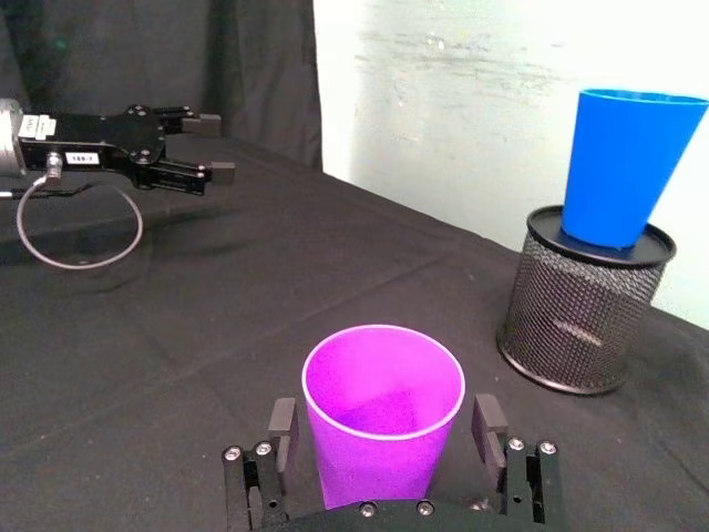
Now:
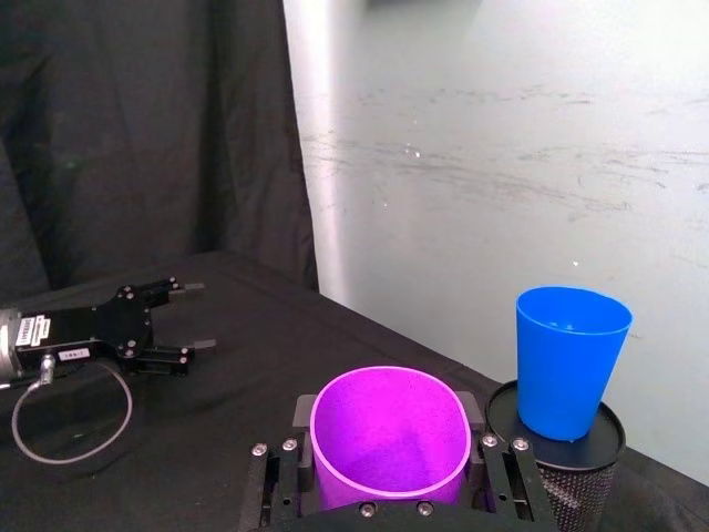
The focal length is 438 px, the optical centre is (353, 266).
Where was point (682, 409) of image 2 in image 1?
[684, 312]
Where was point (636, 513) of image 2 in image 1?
[655, 350]
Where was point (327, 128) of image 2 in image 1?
[345, 16]
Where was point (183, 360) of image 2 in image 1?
[200, 175]
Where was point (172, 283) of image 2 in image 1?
[186, 110]
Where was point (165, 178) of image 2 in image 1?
[170, 48]
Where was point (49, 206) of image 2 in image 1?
[43, 61]
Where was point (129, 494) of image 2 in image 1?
[139, 309]
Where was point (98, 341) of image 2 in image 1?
[108, 146]
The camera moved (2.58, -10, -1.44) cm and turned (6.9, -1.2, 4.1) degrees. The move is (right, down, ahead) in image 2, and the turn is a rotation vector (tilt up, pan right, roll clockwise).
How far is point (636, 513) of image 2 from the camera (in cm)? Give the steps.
In image 1: (655, 350)
Lens distortion: small
Without the rotation = (655, 350) rotated by (-6.9, 1.2, -4.1) degrees = (685, 384)
Shift in y = 384 − 513 = -129 px
Pixels from centre = 384 − 266 = 118 px
Depth = (focal length × move down − pixels from centre × move ahead) / shift = (438 × (-10) − 118 × (-1.44)) / (-129) = (-4380 − (-169.92)) / (-129) = -4210.08 / (-129) = 32.6 cm
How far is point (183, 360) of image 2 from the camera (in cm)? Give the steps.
In image 1: (200, 175)
Lens distortion: small
Without the rotation = (200, 175) rotated by (-6.9, 1.2, -4.1) degrees = (208, 240)
Shift in y = 240 − 360 = -120 px
Pixels from centre = 240 − 266 = -26 px
Depth = (focal length × move down − pixels from centre × move ahead) / shift = (438 × (-10) − (-26) × (-1.44)) / (-120) = (-4380 − 37.44) / (-120) = -4417.44 / (-120) = 36.8 cm
